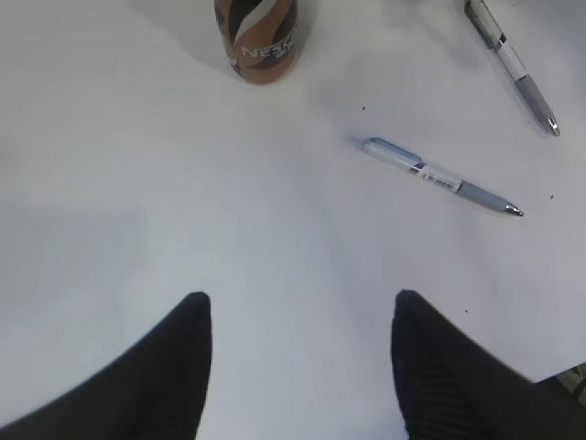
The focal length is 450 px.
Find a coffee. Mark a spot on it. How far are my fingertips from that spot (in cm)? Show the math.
Where the fingertips would meet: pixel (302, 324), depth ≈ 12.0 cm
Coffee: pixel (258, 36), depth ≈ 29.8 cm
Ahead = object depth - fingertip depth = 29.8 - 12.0 = 17.8 cm
Right of the fingertips ≈ -2.6 cm
Down from the fingertips ≈ -14.3 cm
Total distance = √(ahead² + right² + down²) = √(17.8² + (-2.6)² + (-14.3)²) = 23.0 cm
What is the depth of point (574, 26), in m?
0.384
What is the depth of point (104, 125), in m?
0.372
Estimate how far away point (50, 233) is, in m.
0.361
